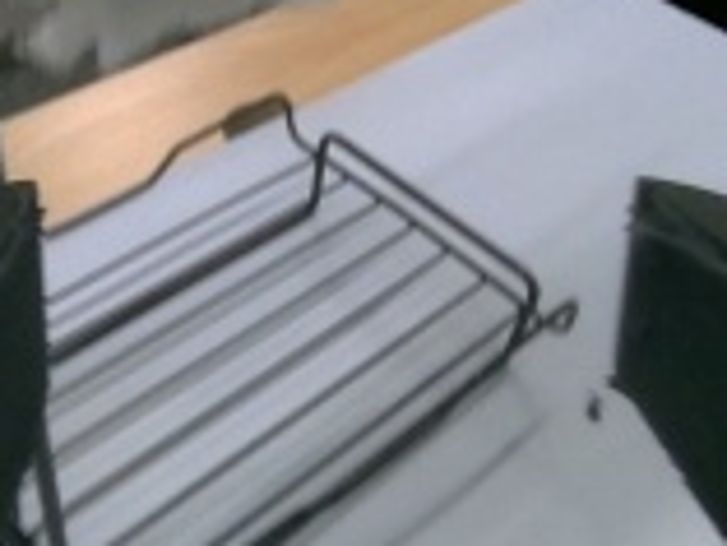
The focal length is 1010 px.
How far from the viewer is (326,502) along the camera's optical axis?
342 millimetres

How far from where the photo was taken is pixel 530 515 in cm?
35.4

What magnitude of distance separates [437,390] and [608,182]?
0.160 m

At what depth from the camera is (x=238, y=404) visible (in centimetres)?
36.5

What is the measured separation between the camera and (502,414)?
382 mm

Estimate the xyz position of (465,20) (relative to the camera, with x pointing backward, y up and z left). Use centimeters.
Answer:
(-60.7, 15.2, -5.9)

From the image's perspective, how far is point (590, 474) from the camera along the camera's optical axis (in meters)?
0.370

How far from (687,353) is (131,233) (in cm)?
34.6

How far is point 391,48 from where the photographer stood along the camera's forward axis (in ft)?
1.886

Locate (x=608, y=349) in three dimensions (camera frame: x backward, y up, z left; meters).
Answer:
(-0.414, -0.029, -0.094)

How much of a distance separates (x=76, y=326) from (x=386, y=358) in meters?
0.119

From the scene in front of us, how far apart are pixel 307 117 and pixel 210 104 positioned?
2.31 inches

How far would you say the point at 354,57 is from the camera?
56.2 centimetres

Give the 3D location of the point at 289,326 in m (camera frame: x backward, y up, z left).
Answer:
(-0.394, -0.020, 0.030)

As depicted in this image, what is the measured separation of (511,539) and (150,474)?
121mm

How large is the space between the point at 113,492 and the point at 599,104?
326 millimetres

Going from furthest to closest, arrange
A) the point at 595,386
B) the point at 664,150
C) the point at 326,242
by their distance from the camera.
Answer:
the point at 664,150
the point at 326,242
the point at 595,386

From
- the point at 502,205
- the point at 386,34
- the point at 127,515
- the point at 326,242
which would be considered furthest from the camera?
the point at 386,34

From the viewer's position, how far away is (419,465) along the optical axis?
361 mm

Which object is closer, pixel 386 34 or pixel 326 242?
pixel 326 242

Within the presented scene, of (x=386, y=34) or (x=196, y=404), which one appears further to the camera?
(x=386, y=34)

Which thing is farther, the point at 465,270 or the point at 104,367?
the point at 465,270

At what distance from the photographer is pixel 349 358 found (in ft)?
1.274
